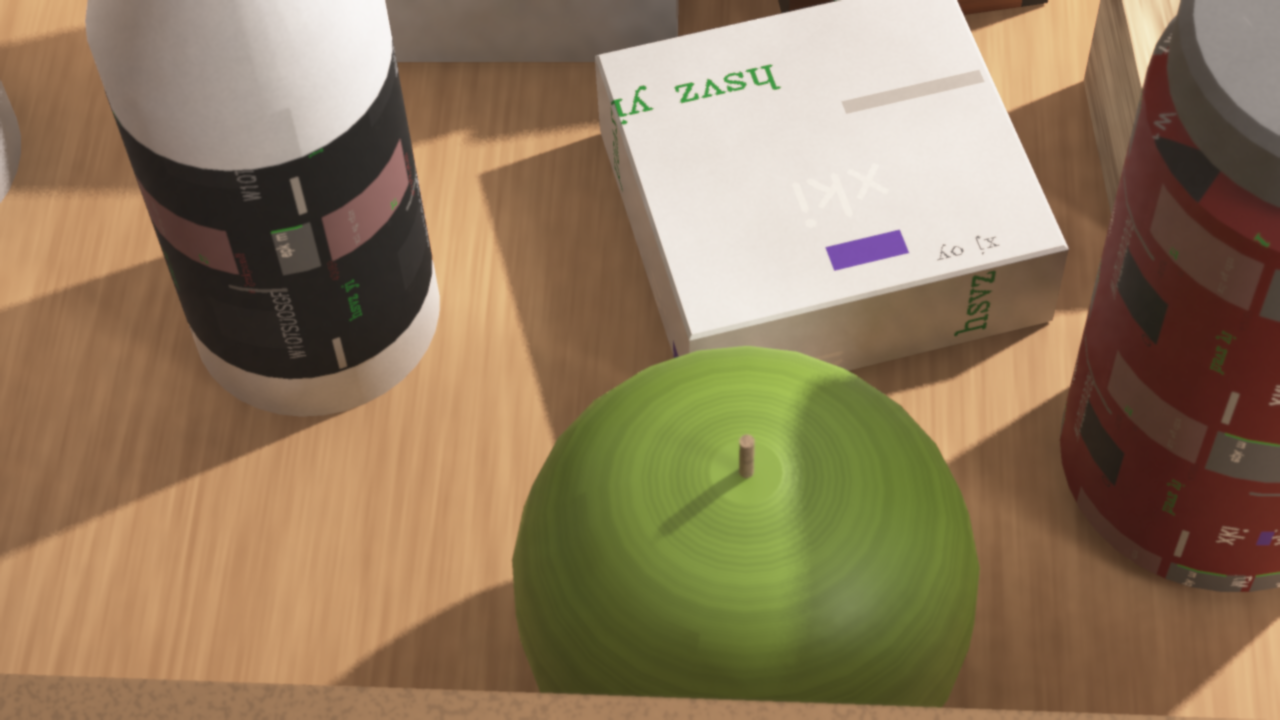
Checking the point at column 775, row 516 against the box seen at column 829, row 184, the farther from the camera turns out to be the box seen at column 829, row 184.
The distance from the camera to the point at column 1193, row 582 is 45.0 cm.
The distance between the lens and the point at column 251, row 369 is 47.3 cm.
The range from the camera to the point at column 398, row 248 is 45.8 cm.
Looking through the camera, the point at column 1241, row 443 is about 40.5 cm away.
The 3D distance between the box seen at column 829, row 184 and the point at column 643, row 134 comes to 4.1 cm.
